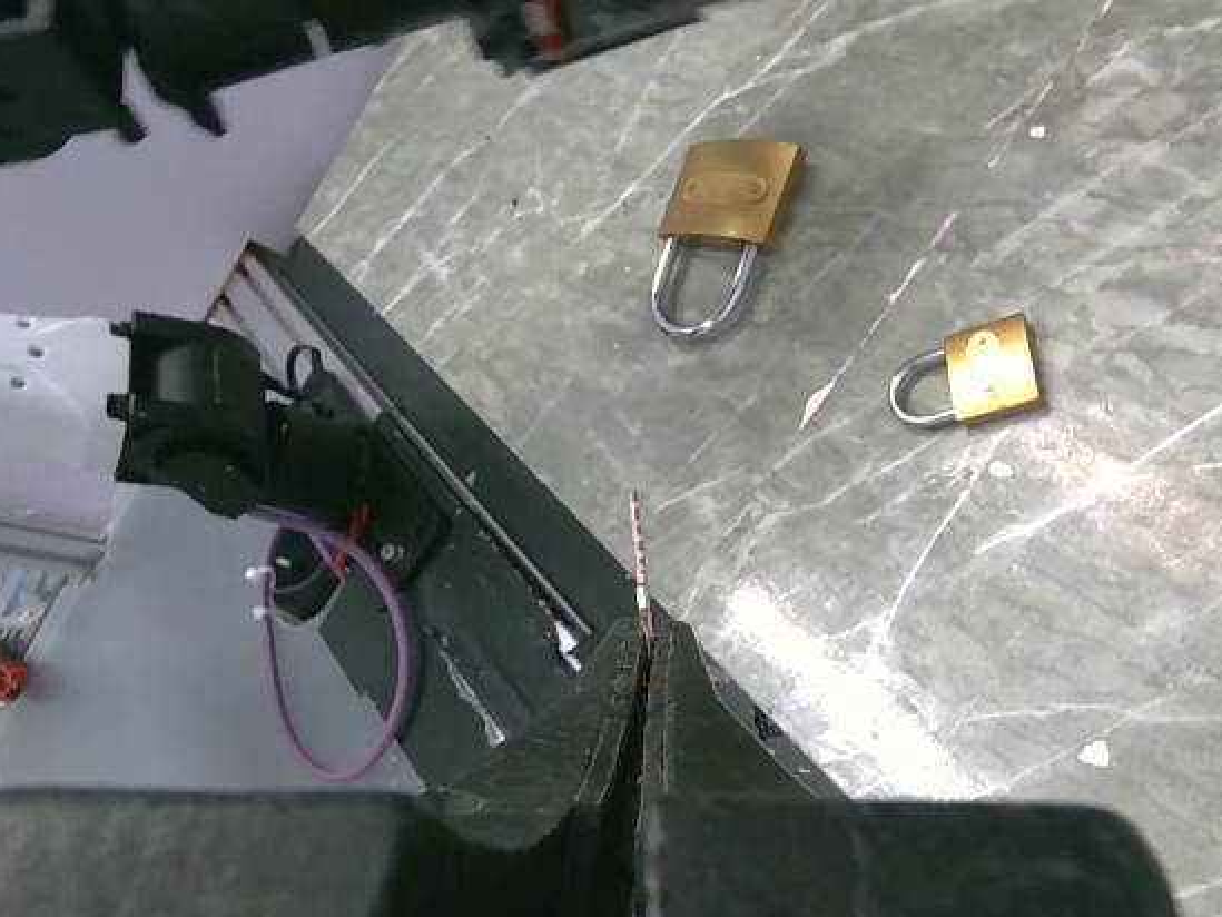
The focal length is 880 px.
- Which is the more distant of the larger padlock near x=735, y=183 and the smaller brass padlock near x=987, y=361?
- the larger padlock
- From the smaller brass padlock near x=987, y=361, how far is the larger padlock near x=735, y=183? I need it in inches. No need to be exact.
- 6 inches
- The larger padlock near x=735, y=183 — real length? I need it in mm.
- 100 millimeters
